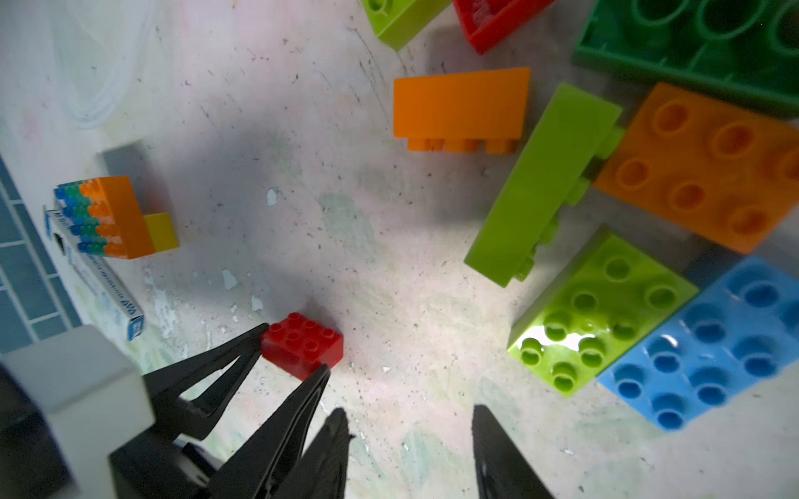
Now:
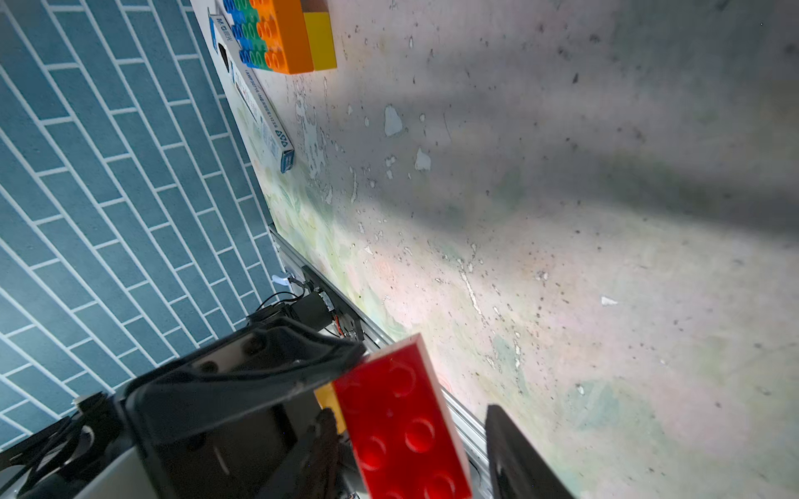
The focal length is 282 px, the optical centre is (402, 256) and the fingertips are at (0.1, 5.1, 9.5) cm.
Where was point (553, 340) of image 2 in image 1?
[376, 413]
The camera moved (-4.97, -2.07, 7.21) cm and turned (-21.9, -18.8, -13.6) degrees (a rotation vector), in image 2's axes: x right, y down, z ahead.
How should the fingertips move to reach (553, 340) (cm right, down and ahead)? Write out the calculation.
Match in image 1: (376, 413)
Lens distortion: small
Corrected for the turn = (376, 413) rotated by (21.9, 18.8, 13.6) degrees = (447, 294)
Parallax in x = 447 - 553 = -106 px
Pixels from centre = 447 - 402 = 45 px
Depth = (focal length * move right - pixels from centre * move ahead) / parallax = (282 * (-4.97) - 45 * 7.21) / (-106) = (-1401.54 - 324.45) / (-106) = -1725.99 / (-106) = 16.3 cm
Right of the camera: about 8.8 cm
Down from the camera: about 4.5 cm
From the fingertips = (right, down, depth) - fingertips = (8.8, 4.5, 16.3) - (0.1, 5.1, 9.5) = (8.7, -0.6, 6.8) cm
Would closing now pinch that exact spot? no
